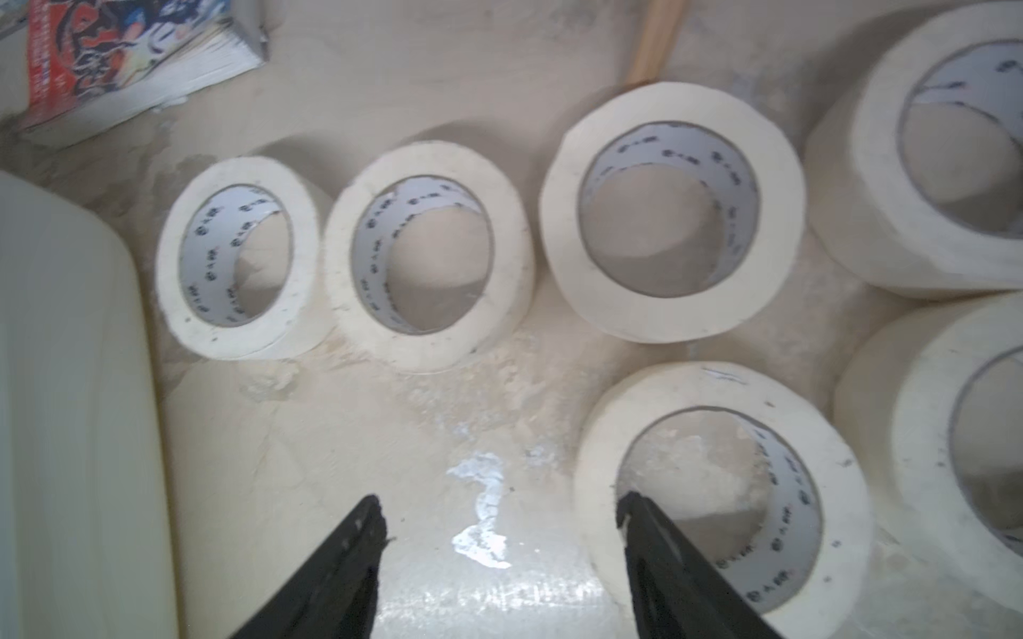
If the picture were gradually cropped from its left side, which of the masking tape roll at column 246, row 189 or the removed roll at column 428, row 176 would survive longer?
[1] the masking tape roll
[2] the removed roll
[2]
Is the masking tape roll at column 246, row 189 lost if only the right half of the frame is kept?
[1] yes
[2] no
[1]
